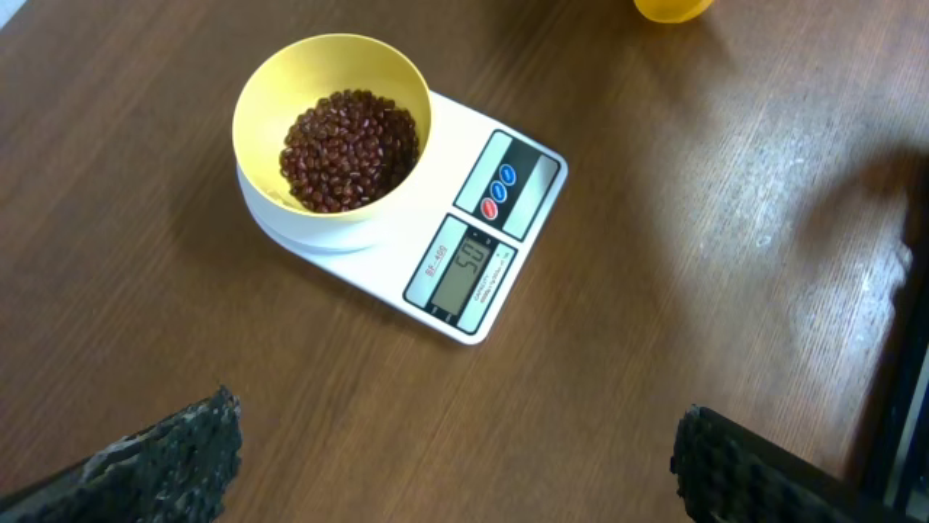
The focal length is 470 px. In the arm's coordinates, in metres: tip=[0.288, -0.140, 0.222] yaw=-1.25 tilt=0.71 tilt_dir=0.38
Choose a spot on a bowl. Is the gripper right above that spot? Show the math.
Bowl: pixel (327, 64)
Spot straight below the gripper: (480, 399)
Offset right in the picture ~ -0.100 m
Offset up in the picture ~ 0.210 m
Picture right, in the arm's axes = (cos(yaw), sin(yaw)) = (cos(-1.25), sin(-1.25)) = (0.315, -0.949)
Picture up, in the arm's axes = (-sin(yaw), cos(yaw)) = (0.949, 0.315)
Move = offset right * picture right + offset up * picture up = -0.100 * (0.315, -0.949) + 0.210 * (0.949, 0.315) = (0.168, 0.161) m
Goal = tip + move = (0.288, -0.140) + (0.168, 0.161) = (0.456, 0.021) m
Length of the move = sqrt(0.168**2 + 0.161**2) = 0.233 m
Lined up (within 0.02 m)? 0.233 >= 0.02, so no
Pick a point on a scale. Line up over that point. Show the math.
Scale: pixel (433, 259)
Spot straight below the gripper: (480, 399)
Offset right in the picture ~ -0.032 m
Offset up in the picture ~ 0.092 m
Picture right, in the arm's axes = (cos(yaw), sin(yaw)) = (cos(-1.25), sin(-1.25)) = (0.315, -0.949)
Picture up, in the arm's axes = (-sin(yaw), cos(yaw)) = (0.949, 0.315)
Move = offset right * picture right + offset up * picture up = -0.032 * (0.315, -0.949) + 0.092 * (0.949, 0.315) = (0.077, 0.059) m
Goal = tip + move = (0.288, -0.140) + (0.077, 0.059) = (0.365, -0.081) m
Length of the move = sqrt(0.077**2 + 0.059**2) = 0.097 m
Lined up already (within 0.02 m)? 0.097 >= 0.02, so no
